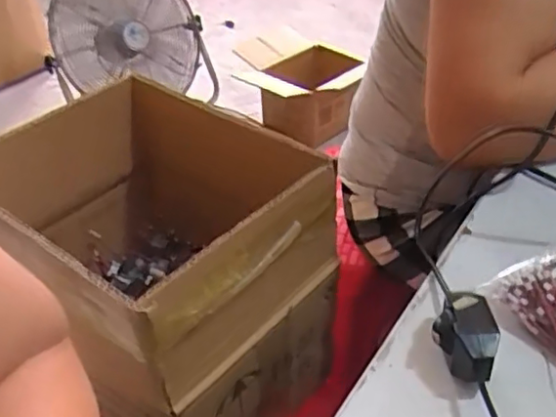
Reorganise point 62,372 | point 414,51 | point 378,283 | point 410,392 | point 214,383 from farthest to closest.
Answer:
point 378,283 → point 414,51 → point 214,383 → point 410,392 → point 62,372

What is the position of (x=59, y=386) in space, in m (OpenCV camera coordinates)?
(-0.100, 0.081, 0.284)

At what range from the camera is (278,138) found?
0.595 m

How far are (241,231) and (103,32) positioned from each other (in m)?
1.573

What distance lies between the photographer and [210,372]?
0.495 m

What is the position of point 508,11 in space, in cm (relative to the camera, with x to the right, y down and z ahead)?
(16.7, -14.2, 45.2)

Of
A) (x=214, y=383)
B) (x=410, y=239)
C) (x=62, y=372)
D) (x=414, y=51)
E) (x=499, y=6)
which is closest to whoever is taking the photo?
(x=62, y=372)

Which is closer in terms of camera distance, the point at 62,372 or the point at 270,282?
the point at 62,372

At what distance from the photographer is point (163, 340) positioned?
439mm

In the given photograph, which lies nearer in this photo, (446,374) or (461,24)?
(446,374)

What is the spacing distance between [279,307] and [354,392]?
21.4cm

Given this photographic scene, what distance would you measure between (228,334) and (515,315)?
0.755ft

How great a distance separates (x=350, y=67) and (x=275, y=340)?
4.917ft

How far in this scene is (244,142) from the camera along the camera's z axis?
636 millimetres

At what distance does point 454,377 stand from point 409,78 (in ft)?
1.294

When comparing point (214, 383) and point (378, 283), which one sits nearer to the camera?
point (214, 383)

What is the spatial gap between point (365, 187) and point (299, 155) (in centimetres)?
18.5

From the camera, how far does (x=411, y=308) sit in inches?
15.45

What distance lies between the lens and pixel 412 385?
1.131 ft

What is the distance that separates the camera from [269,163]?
25.37 inches

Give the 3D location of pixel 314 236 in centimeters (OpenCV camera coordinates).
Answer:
(3.3, 2.6, 55.6)

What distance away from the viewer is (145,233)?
2.573 ft

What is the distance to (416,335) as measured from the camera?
371 mm
